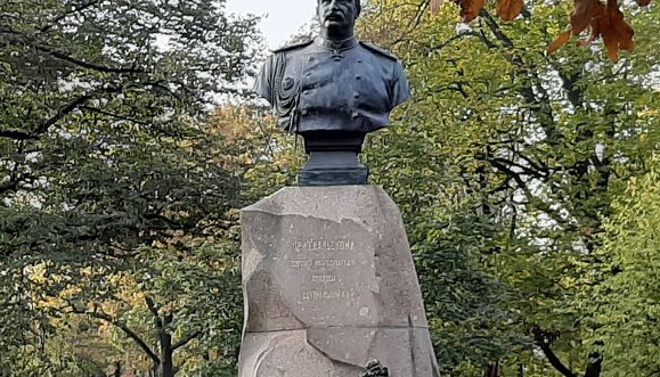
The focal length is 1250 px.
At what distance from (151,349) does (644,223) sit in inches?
1156

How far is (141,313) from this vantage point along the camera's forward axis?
42.6 m

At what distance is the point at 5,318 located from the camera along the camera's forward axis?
22.4 meters

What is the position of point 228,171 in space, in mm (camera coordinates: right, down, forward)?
(-1963, -333, 24181)

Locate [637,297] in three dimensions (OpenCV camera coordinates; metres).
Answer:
(6.00, 2.16, 25.20)

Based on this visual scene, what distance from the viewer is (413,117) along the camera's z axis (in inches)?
1053

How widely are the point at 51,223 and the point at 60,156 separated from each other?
5.42 feet

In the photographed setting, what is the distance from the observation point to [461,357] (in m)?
24.8

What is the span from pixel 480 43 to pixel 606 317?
870 cm

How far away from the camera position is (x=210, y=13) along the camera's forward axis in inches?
911

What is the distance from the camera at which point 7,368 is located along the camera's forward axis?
3149cm

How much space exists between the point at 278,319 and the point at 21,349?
19863 mm

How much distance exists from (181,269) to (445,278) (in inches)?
198

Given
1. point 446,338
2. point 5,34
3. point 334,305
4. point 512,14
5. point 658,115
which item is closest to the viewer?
point 512,14

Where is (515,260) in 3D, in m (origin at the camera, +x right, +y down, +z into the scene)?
(4.40, 1.72, 30.33)

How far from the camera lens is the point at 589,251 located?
3107 centimetres

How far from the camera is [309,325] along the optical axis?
1001 cm

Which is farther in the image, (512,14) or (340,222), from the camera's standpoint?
(340,222)

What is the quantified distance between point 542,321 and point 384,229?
21.5 meters

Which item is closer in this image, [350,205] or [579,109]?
[350,205]

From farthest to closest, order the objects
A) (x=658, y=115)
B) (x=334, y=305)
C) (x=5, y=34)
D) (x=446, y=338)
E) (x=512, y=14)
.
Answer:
(x=658, y=115) > (x=446, y=338) > (x=5, y=34) > (x=334, y=305) > (x=512, y=14)

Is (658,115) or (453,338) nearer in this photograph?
(453,338)

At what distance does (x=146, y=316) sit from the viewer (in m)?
42.7
